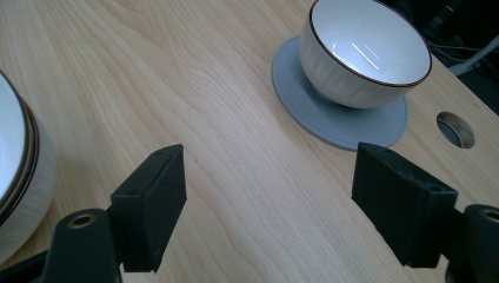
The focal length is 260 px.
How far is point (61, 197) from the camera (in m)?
0.169
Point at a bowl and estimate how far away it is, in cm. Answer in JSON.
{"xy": [359, 78], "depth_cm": 19.3}
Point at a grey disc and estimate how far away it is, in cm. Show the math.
Location: (344, 125)
Opposite edges: (272, 66), (398, 138)
Size in pixels = sqrt((398 - 272)^2 + (138 - 66)^2) = 145 px
Physical size ≈ 15.0 cm
Depth = focal length * physical size / size in pixels = 260 * 15.0 / 145 = 26.9 cm
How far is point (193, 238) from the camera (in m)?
0.177
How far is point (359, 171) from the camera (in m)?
0.095
